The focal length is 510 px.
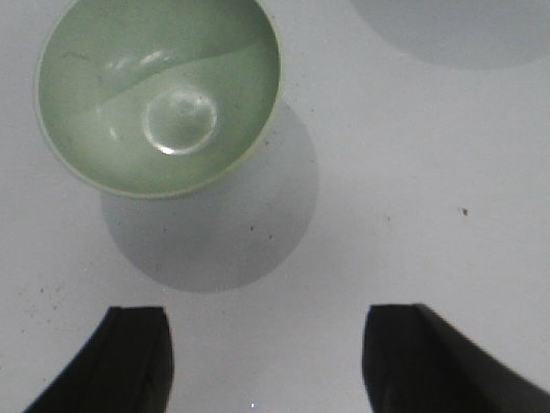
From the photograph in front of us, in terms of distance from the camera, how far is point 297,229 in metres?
0.31

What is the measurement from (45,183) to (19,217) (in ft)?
0.09

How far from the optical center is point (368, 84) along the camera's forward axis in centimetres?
32.5

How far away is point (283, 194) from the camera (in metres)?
0.31

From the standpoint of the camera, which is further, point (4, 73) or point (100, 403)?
point (4, 73)

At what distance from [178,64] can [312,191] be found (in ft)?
0.41

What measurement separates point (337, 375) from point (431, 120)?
162 mm

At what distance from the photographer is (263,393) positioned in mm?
287

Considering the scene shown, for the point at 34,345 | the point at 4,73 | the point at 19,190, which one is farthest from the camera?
the point at 4,73

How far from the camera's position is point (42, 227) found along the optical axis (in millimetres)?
315

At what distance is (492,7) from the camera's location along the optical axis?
1.090 feet

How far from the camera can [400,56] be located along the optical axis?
0.33 meters

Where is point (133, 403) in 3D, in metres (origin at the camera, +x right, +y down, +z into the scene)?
(-0.023, 0.032, 0.082)

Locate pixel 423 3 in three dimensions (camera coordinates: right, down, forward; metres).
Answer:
(0.096, -0.131, 0.336)

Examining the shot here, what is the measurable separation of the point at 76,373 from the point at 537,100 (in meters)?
0.31

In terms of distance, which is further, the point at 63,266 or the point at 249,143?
the point at 63,266

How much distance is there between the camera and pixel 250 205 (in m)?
0.31

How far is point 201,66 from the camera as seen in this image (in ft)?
1.10

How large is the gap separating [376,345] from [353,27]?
0.902 ft

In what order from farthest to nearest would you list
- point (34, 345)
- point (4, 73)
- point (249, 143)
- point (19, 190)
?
1. point (4, 73)
2. point (19, 190)
3. point (34, 345)
4. point (249, 143)

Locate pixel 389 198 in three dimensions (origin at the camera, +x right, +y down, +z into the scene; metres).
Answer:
(0.068, -0.005, 0.307)

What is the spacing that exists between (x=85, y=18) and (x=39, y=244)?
139 mm

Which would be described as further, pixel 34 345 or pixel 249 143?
pixel 34 345
